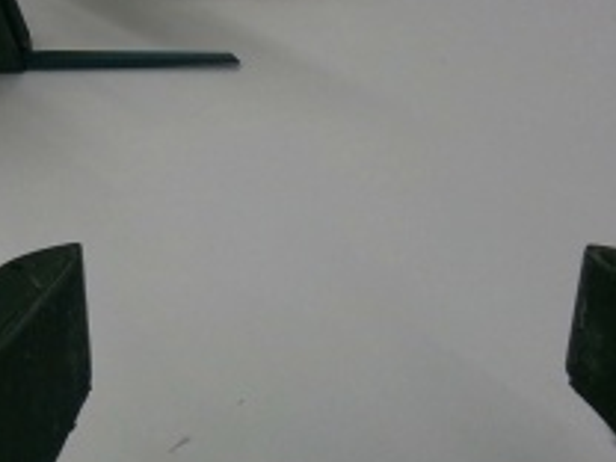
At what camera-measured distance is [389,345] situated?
185 millimetres

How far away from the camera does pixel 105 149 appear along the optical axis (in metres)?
0.252

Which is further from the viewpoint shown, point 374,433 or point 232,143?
point 232,143

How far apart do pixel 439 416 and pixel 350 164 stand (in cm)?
10.8

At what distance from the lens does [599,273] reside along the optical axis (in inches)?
3.67

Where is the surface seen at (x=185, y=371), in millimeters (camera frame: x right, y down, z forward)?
(-34, 39, 177)

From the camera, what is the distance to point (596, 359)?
9.5 centimetres

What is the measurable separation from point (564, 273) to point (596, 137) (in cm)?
8.2

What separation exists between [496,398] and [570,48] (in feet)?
0.678

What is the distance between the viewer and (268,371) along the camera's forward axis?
17.8 centimetres

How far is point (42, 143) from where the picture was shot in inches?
10.02

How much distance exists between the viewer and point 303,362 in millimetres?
180

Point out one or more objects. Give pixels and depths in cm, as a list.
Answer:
- pencil (128, 60): 29.7 cm

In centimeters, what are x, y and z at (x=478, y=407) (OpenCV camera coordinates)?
(4.4, 4.6, 17.1)

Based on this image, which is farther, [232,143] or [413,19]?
[413,19]

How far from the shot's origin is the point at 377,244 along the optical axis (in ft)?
0.705

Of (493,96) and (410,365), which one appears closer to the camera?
(410,365)

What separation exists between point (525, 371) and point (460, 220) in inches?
2.45
